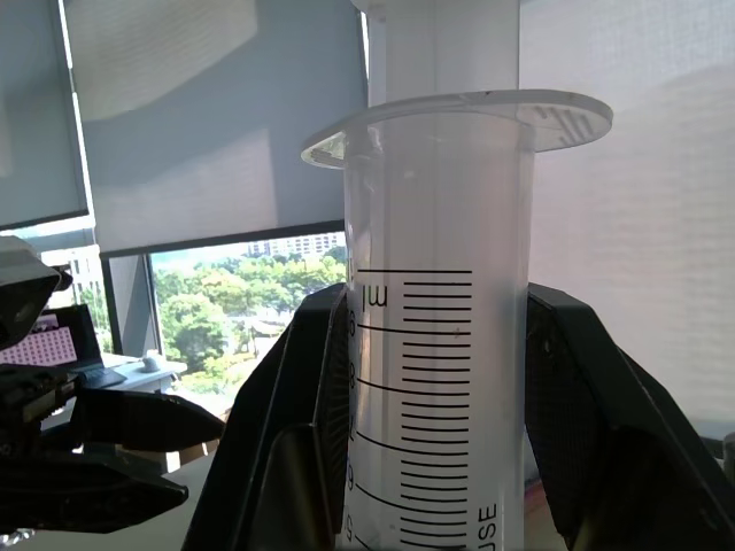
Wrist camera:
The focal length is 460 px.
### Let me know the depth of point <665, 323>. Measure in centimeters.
The z-distance from the camera to point <665, 323> is 55.9 cm.

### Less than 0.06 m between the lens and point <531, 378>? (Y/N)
N.

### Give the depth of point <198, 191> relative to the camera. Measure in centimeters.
Relative to the camera, point <198, 191> sits at a depth of 90.8 cm.

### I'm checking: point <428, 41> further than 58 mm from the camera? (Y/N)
Y.

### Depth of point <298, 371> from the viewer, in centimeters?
Relative to the camera, point <298, 371> sits at a depth of 7.1 cm.

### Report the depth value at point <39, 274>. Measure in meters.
Point <39, 274> is at a depth of 0.190 m.

